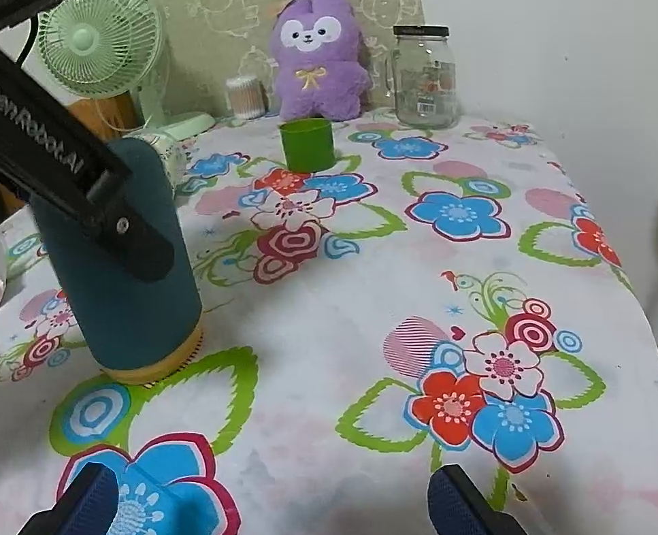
> Okay, the surface at 463,43 versus the surface at 319,431: which one's closer to the camera?
The surface at 319,431
> Okay, the surface at 258,243 versus the surface at 541,194: which one's closer to the camera?
The surface at 258,243
> Okay, the surface at 324,348 versus the surface at 607,246: which one's closer to the camera?
The surface at 324,348
> Camera distance of the surface at 218,131?
Roughly 636 mm
> Estimate the true distance between the surface at 258,243 and the surface at 319,431.
Roughly 165 mm
